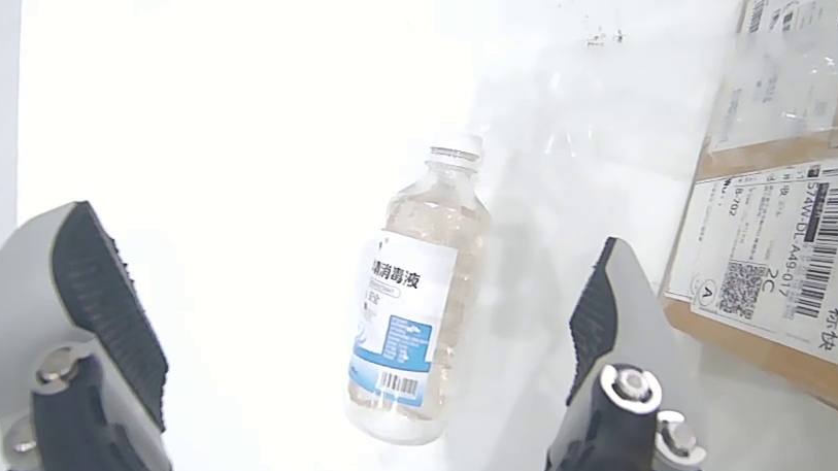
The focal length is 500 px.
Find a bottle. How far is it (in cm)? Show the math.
Position in the image: (422, 288)
Edge pixels: (388, 440), (455, 135)
Size in pixels = √((455 - 388)² + (440 - 135)²) = 312 px
True size ≈ 17.8 cm
Distance = focal length · true size / size in pixels = 500 · 17.8 / 312 = 28.5 cm
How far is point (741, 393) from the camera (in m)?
0.315
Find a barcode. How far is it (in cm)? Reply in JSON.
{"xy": [815, 280], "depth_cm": 19.9}
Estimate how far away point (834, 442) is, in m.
0.308
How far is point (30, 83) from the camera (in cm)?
36.1
